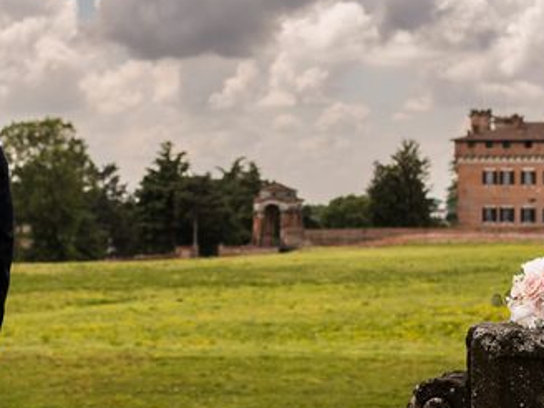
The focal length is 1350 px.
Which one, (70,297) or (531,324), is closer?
(531,324)

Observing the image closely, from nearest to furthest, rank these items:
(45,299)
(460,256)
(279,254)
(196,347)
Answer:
(196,347) < (45,299) < (460,256) < (279,254)

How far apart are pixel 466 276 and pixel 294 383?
27.7 metres

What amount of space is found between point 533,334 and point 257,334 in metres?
24.5

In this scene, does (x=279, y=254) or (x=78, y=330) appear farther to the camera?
(x=279, y=254)

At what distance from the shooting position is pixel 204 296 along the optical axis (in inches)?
1629

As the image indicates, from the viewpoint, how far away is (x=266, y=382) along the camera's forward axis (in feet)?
62.8

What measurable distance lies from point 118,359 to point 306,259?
133 feet

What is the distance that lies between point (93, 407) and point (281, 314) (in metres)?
15.8

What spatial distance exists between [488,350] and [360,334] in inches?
951

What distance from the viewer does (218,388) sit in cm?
1877

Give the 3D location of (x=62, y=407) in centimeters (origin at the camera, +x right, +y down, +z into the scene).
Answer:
(-284, 275, 1825)

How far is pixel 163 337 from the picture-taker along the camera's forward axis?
2878 centimetres

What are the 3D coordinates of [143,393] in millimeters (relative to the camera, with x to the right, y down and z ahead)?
(-1798, 2657, 18856)

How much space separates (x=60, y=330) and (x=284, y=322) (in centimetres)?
513

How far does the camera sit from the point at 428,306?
114 ft

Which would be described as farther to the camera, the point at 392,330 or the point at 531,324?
the point at 392,330

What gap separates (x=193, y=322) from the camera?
32.1 meters

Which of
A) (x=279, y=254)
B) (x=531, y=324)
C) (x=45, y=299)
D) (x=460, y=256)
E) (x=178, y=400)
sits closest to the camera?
(x=531, y=324)

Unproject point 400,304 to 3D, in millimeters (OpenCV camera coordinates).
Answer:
(3375, 2636, 35360)

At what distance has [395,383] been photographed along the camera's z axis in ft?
61.6

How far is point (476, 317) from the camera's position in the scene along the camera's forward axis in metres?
30.7

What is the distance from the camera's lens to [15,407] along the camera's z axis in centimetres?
1839
